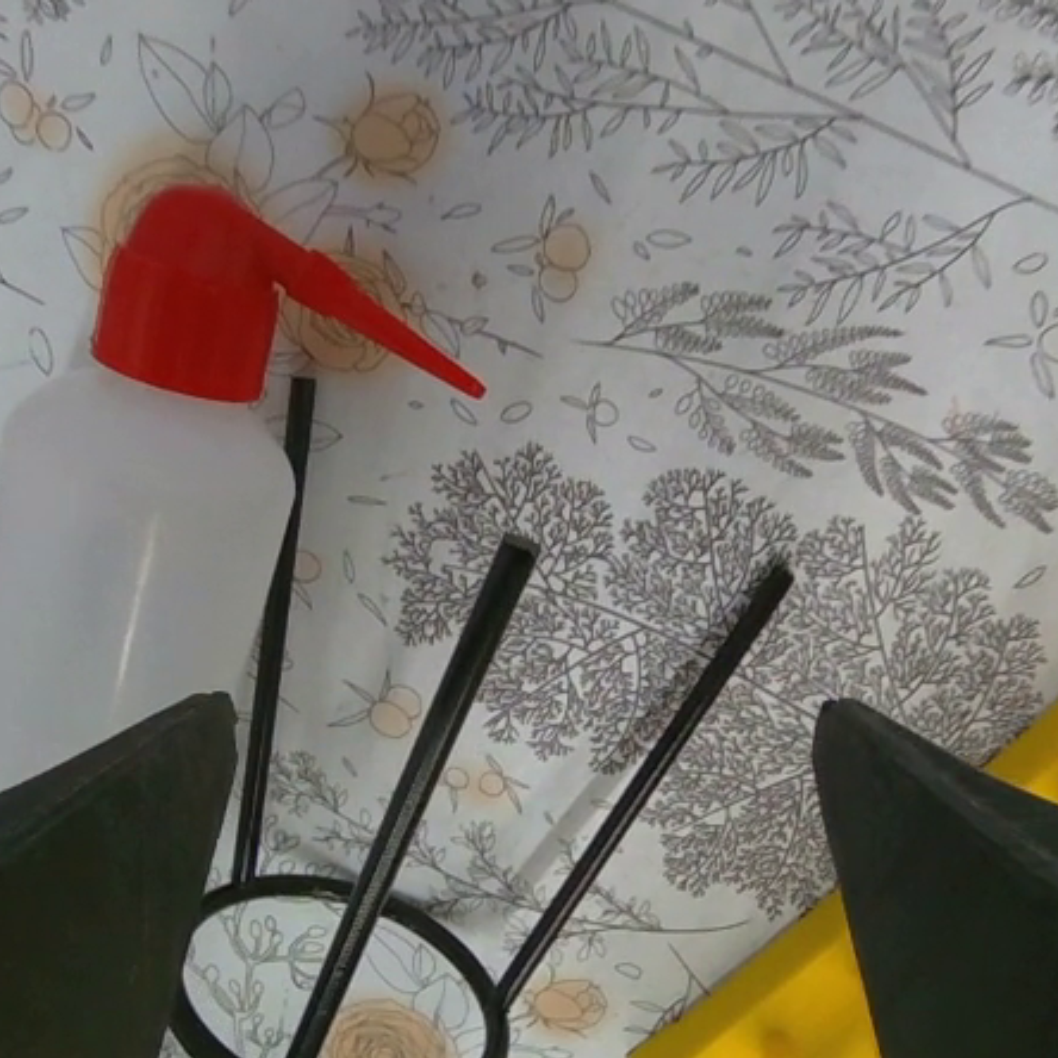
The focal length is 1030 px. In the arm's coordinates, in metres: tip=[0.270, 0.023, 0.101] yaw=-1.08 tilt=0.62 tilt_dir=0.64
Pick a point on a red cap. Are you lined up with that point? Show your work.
Red cap: at (203, 260)
Where the gripper would land, going straight down: (576, 558)
Gap right in the image: about -0.068 m
Gap up in the image: about 0.066 m
Image right, in the arm's axes = (cos(yaw), sin(yaw)) = (cos(-1.08), sin(-1.08)) = (0.471, -0.882)
Image up, in the arm's axes = (-sin(yaw), cos(yaw)) = (0.882, 0.471)
Move = gap right * image right + gap up * image up = -0.068 * (0.471, -0.882) + 0.066 * (0.882, 0.471) = (0.026, 0.091) m
New position = tip + move = (0.270, 0.023) + (0.026, 0.091) = (0.296, 0.114) m
Length of the move = sqrt(0.026^2 + 0.091^2) = 0.095 m
Lined up (within 0.02 m)? 0.095 >= 0.02, so no
